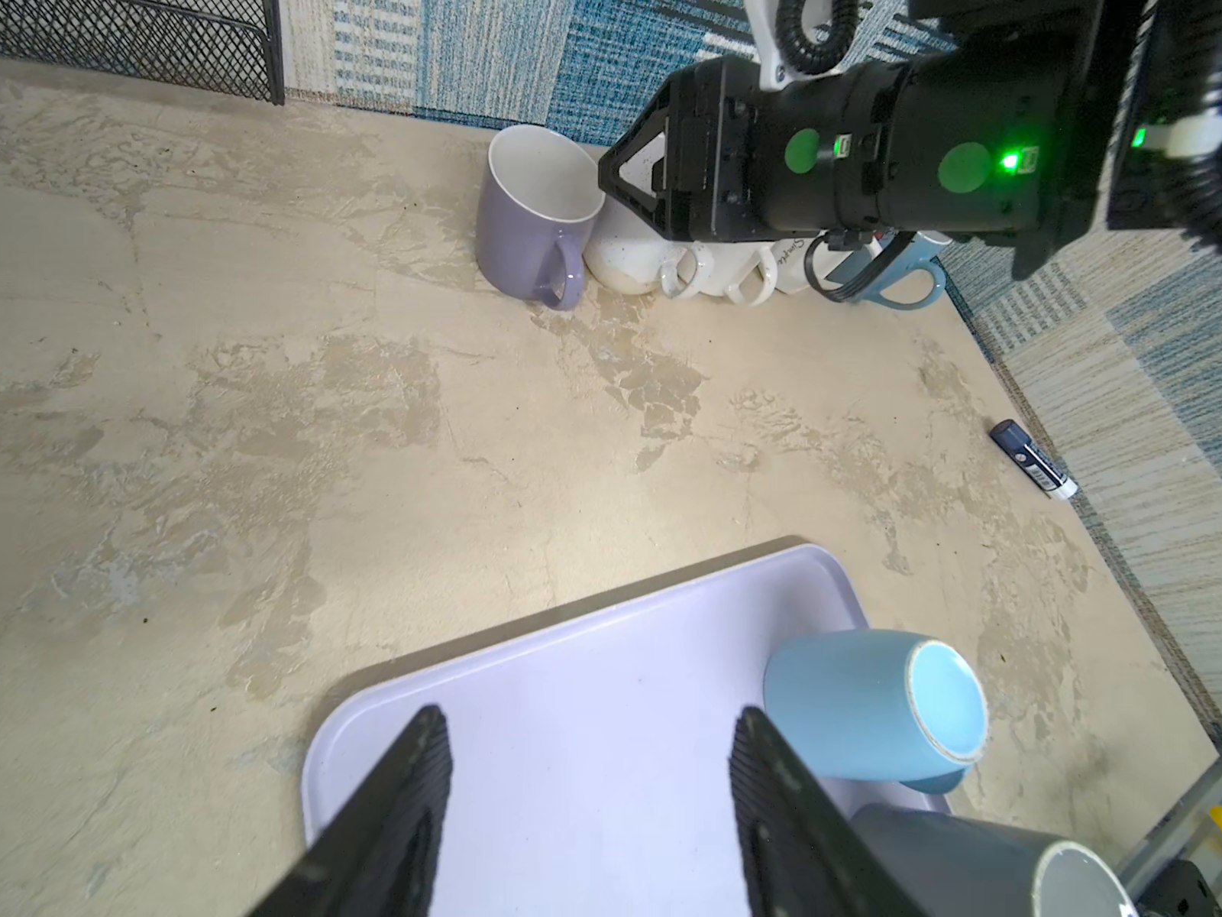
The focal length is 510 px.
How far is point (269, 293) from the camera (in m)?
0.35
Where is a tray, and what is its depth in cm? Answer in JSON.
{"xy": [592, 711], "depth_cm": 30.7}
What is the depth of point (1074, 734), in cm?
44.2
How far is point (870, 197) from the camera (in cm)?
19.8
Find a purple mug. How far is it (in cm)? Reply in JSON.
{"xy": [541, 189], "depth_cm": 41.3}
